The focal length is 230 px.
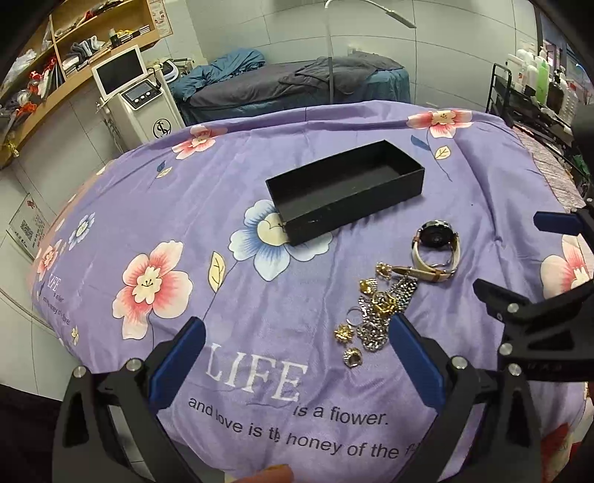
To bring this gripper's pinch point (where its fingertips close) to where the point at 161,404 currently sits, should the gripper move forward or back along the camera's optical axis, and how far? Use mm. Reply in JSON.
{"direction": "back", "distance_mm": 73}

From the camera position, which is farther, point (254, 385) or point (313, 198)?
point (313, 198)

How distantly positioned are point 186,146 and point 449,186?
0.64m

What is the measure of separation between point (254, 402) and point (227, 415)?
3.2cm

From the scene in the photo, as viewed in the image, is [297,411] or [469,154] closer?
[297,411]

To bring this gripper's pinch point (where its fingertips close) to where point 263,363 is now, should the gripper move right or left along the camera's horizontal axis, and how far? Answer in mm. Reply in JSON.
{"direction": "left", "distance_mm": 31}

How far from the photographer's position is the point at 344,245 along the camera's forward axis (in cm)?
25.6

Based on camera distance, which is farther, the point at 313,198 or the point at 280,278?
the point at 313,198

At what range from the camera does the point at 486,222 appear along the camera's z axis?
0.21 meters

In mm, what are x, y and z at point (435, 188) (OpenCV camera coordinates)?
(198, -91, 275)

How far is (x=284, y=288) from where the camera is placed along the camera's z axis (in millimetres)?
240

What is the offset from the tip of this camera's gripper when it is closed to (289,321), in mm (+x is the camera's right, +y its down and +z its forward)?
(-8, 33, 86)

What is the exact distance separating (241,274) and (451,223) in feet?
0.87

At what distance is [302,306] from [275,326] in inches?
1.33

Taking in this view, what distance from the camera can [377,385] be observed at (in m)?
0.16

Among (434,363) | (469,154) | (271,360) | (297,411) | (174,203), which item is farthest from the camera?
(174,203)

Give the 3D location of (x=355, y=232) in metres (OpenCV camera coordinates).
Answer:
(0.069, -0.023, 0.264)

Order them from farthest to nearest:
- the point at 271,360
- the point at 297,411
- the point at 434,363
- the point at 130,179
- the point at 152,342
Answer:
the point at 130,179
the point at 152,342
the point at 271,360
the point at 297,411
the point at 434,363

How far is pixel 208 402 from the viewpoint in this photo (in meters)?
0.17

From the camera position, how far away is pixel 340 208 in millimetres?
253

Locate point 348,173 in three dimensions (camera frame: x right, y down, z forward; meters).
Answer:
(0.077, -0.119, 0.326)

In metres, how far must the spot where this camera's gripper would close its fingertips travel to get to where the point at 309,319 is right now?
0.09

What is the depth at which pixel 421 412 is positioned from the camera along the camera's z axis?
132 millimetres

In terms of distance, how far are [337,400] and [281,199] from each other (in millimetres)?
266

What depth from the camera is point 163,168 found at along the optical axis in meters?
0.49

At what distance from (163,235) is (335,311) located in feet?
0.99

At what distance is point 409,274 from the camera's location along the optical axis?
208mm
